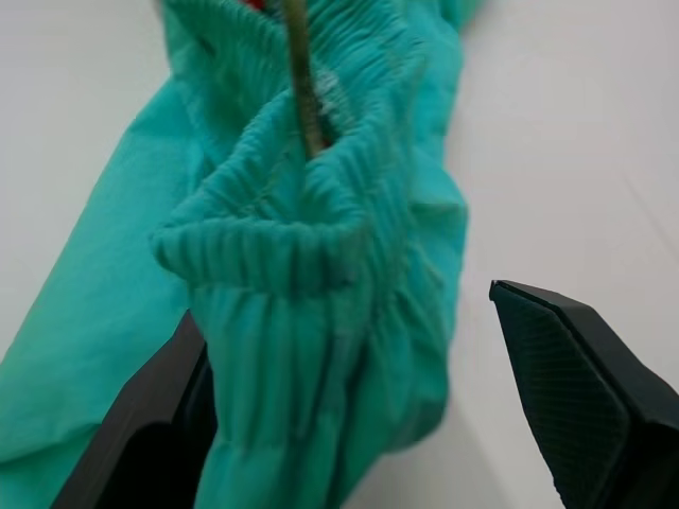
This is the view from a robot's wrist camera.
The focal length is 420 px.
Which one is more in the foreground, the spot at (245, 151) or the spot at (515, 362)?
spot at (245, 151)
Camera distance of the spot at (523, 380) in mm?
87
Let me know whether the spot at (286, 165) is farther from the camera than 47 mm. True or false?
True
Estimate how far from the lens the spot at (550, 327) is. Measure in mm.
77
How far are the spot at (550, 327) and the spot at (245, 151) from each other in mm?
63
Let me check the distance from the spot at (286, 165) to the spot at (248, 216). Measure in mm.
13
